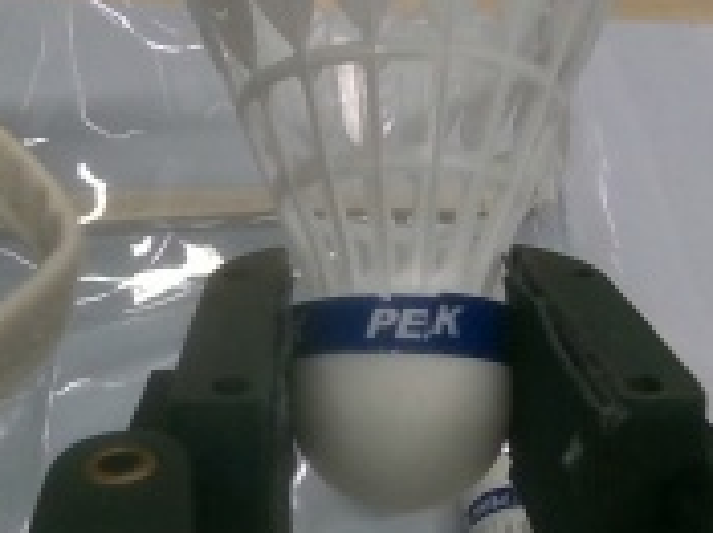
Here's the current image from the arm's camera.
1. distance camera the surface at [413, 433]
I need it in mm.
In this image, the depth of the surface at [413, 433] is roughly 92 mm.
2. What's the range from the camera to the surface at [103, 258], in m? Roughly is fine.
From the viewpoint of this photo, the surface at [103, 258] is 0.28 m away.
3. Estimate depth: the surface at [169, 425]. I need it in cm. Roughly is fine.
The surface at [169, 425] has a depth from the camera of 8 cm.
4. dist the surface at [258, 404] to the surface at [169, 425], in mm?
The 3D distance between the surface at [258, 404] and the surface at [169, 425] comes to 8 mm.
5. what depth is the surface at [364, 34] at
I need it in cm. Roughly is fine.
The surface at [364, 34] has a depth from the camera of 9 cm.
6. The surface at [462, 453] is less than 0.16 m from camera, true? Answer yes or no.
Yes.
